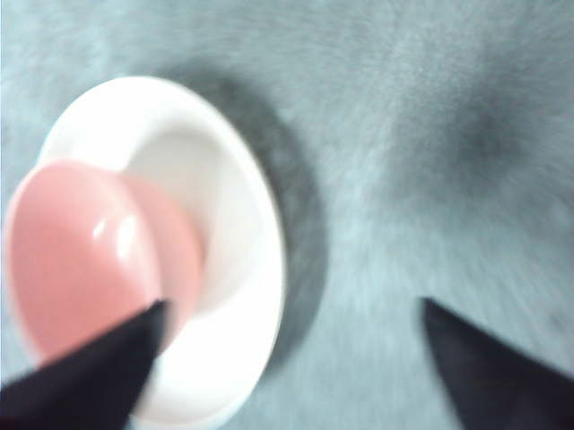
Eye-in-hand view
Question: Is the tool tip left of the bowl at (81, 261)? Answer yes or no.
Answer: no

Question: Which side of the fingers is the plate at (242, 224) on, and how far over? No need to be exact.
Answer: left by 1 in

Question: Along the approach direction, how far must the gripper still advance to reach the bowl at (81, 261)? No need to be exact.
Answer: 5 in

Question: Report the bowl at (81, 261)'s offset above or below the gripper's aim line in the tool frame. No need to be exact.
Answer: down by 2 in

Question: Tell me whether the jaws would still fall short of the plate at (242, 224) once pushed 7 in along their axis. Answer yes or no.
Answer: no

